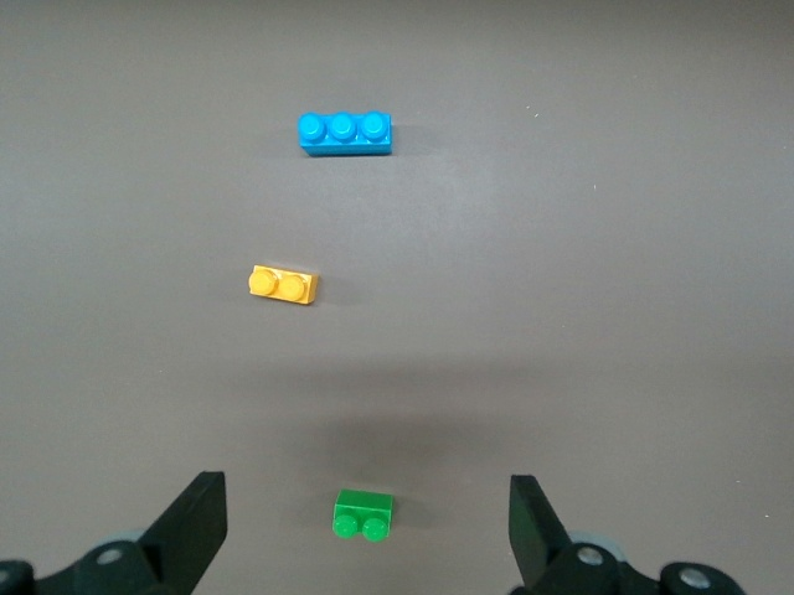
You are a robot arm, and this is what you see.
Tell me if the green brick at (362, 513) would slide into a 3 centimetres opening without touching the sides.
no

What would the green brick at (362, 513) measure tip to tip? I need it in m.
It's 0.064 metres long.

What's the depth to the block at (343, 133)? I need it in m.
About 0.480 metres from the camera.

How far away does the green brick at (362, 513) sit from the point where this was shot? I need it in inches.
I'd estimate 20.7 inches.

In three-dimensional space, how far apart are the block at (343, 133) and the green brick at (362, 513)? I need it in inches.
approx 15.9 inches

